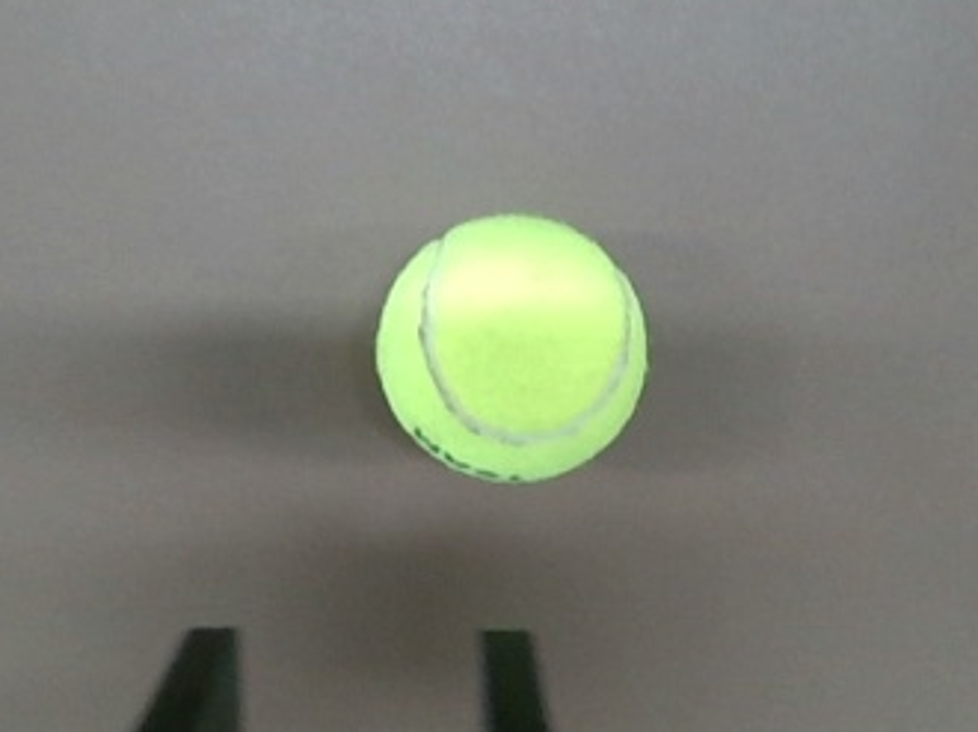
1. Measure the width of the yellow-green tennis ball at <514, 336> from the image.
6.4 centimetres
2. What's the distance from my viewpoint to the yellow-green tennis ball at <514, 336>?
26.6 centimetres
